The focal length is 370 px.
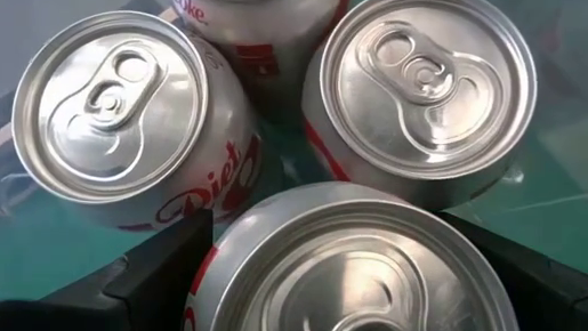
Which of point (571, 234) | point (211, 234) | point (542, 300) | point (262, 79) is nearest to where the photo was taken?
point (542, 300)

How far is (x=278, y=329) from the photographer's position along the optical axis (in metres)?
0.064

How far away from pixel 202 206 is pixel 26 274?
184 millimetres

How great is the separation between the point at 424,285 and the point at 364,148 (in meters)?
0.039

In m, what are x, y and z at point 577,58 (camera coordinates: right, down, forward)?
(0.170, -0.064, 0.221)

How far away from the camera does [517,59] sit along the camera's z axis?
0.097 metres

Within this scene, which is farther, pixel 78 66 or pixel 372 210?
pixel 78 66

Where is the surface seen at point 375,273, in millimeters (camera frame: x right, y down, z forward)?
(15, 19, 67)

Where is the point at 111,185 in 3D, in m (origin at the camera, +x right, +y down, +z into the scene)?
(-0.046, 0.005, 0.093)

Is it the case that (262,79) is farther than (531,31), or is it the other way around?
(531,31)

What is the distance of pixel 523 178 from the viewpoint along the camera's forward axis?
0.702ft

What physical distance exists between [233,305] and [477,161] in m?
0.067

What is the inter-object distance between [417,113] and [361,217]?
0.040 meters

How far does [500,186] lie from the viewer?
0.214 meters

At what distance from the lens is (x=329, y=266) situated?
0.217 feet

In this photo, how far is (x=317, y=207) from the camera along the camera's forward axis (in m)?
0.068

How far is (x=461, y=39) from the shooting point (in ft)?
0.329

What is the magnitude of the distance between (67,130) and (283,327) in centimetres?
7.6

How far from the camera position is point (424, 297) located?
0.066m

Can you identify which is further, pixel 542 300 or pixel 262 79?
pixel 262 79

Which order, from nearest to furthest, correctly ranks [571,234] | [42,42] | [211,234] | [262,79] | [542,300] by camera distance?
[542,300] < [211,234] < [262,79] < [571,234] < [42,42]

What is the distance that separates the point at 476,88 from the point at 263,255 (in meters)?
0.071

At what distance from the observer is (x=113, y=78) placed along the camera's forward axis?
9.7cm
